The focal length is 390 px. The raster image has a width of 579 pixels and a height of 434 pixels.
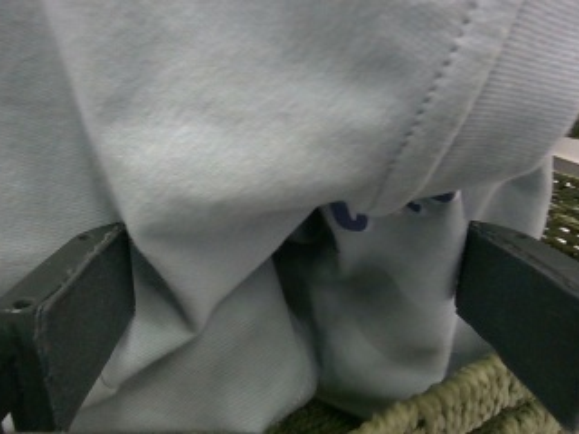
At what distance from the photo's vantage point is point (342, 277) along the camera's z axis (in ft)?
0.449

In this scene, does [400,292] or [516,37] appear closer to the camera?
[516,37]

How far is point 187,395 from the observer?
122 mm

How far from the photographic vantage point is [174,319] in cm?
9.8

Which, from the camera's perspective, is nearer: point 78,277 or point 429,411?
point 78,277

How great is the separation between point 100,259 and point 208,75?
0.043 m

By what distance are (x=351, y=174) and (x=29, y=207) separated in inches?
3.46

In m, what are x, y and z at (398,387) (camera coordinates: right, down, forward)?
(0.033, 0.052, 0.122)

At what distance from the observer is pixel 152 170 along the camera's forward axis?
2.89 inches

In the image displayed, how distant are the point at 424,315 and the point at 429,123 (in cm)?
5.1

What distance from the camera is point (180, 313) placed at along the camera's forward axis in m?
0.098

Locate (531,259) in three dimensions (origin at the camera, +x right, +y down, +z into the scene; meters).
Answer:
(0.047, 0.008, 0.081)

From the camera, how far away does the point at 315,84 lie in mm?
68

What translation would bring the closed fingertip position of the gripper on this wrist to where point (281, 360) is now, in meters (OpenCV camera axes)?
(-0.004, 0.043, 0.027)

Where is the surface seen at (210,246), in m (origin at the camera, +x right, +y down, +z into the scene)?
(-0.018, 0.007, 0.087)

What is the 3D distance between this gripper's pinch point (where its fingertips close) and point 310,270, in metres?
0.035

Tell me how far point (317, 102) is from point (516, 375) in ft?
0.225

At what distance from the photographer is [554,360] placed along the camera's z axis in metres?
0.074

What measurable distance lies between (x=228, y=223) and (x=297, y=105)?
0.089 feet

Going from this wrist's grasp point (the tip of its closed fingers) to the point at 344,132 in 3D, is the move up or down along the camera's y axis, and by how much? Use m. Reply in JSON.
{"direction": "up", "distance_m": 0.025}

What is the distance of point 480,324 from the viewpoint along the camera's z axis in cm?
9.4

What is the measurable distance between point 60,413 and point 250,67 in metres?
0.068

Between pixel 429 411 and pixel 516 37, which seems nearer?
pixel 516 37

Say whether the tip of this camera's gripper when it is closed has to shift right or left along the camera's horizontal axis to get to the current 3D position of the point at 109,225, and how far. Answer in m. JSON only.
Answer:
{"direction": "left", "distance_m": 0.045}

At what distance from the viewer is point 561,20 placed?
0.074 meters
